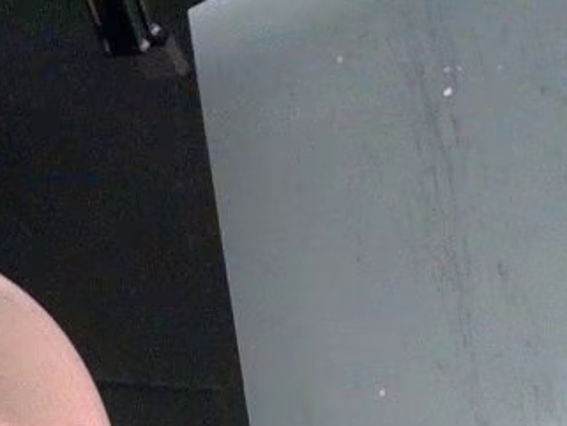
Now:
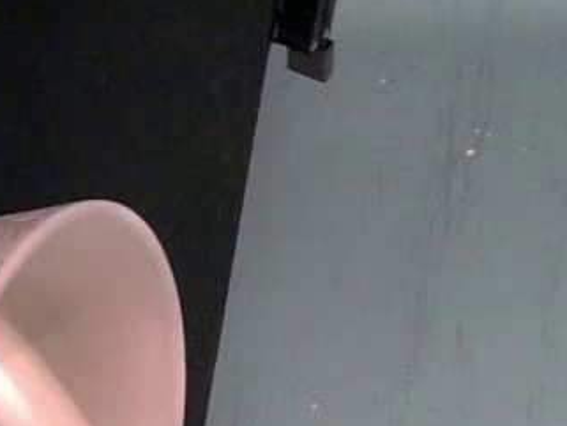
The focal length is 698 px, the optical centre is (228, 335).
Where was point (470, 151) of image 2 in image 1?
[447, 91]
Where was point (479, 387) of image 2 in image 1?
[540, 316]
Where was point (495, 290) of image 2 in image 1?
[521, 215]
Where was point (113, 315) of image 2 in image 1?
[0, 355]
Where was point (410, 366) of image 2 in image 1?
[463, 320]
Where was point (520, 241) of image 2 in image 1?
[528, 157]
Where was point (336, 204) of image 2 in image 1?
[335, 191]
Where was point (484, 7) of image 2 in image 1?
out of view
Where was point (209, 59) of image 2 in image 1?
[119, 101]
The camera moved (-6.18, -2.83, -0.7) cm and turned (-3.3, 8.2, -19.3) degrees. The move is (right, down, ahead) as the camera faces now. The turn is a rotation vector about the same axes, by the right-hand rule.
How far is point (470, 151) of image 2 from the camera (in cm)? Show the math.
Match in image 1: (447, 91)
Lens distortion: small
Corrected for the turn = (447, 91) rotated by (3.3, -8.2, 19.3) degrees = (418, 125)
Parallax in x = 418 − 470 = -52 px
Pixels from centre = 418 − 228 = 190 px
Depth = (focal length × move right − pixels from centre × move ahead) ÷ parallax = (698 × (-6.18) − 190 × (-0.7)) ÷ (-52) = (-4313.64 − (-133)) ÷ (-52) = -4180.64 ÷ (-52) = 80.4 cm
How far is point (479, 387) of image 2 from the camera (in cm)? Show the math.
Match in image 1: (540, 316)
Lens distortion: small
Corrected for the turn = (540, 316) rotated by (3.3, -8.2, 19.3) degrees = (424, 361)
Parallax in x = 424 − 479 = -55 px
Pixels from centre = 424 − 228 = 196 px
Depth = (focal length × move right − pixels from centre × move ahead) ÷ parallax = (698 × (-6.18) − 196 × (-0.7)) ÷ (-55) = (-4313.64 − (-137.2)) ÷ (-55) = -4176.44 ÷ (-55) = 75.9 cm
